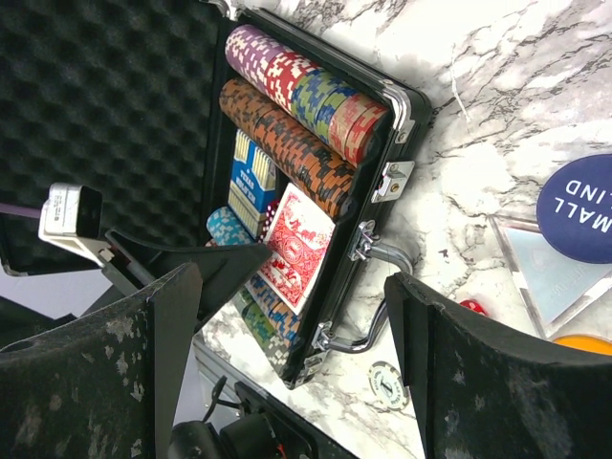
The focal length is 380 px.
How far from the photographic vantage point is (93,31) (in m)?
0.299

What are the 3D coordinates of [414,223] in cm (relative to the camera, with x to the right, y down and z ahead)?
(7.1, -0.6, 25.2)

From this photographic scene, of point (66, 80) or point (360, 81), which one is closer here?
point (360, 81)

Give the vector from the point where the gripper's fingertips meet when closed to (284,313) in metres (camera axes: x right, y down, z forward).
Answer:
(-0.016, 0.052, 0.184)

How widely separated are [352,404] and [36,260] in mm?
366

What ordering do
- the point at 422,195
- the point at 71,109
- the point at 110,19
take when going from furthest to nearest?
the point at 71,109
the point at 110,19
the point at 422,195

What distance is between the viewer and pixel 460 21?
201 mm

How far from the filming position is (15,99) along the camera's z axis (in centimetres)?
30.8

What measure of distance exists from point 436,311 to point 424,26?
189 mm

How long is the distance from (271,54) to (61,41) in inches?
6.78

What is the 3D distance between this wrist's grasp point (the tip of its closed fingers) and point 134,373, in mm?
69

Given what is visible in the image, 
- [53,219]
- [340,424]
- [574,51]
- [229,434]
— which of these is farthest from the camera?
[229,434]

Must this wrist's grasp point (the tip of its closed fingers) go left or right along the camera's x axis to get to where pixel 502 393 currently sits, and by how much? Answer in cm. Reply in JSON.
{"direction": "right", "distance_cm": 3.9}

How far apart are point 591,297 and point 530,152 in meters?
0.075

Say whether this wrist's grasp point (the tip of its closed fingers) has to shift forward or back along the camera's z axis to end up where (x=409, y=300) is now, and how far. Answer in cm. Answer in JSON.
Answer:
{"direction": "back", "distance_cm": 2.7}

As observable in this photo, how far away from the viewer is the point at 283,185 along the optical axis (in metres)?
0.342

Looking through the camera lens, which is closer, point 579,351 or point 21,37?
point 579,351

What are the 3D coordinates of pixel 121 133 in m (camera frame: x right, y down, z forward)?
(-0.180, -0.095, 0.358)

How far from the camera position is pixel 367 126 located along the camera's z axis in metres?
0.211

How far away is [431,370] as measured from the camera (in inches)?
3.98

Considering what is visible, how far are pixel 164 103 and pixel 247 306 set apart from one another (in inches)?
8.50

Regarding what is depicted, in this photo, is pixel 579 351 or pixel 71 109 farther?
pixel 71 109

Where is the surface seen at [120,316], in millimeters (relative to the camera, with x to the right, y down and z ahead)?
(-49, 22, 97)

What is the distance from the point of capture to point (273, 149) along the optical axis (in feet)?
0.935

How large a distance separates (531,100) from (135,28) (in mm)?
303

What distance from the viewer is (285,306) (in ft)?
1.104

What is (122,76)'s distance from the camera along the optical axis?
32.8 centimetres
